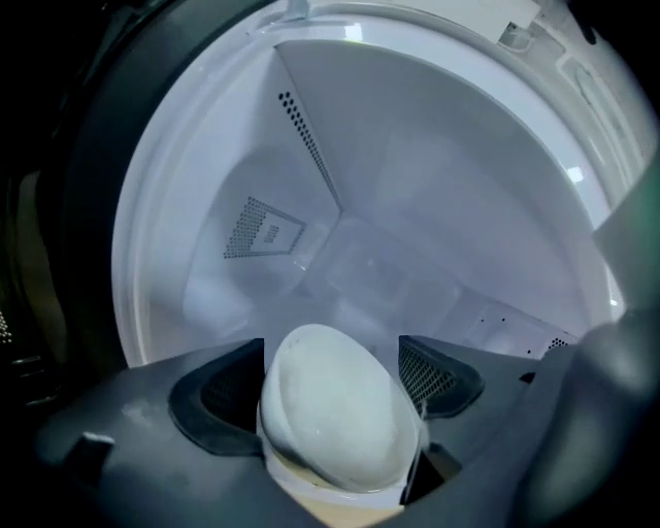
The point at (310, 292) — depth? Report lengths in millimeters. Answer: 281 mm
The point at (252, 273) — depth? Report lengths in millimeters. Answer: 158 mm
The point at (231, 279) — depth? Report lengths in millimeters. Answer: 135 mm
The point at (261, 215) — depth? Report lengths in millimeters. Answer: 127 mm
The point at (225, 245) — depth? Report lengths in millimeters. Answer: 111 mm
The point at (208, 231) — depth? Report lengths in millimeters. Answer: 92 mm
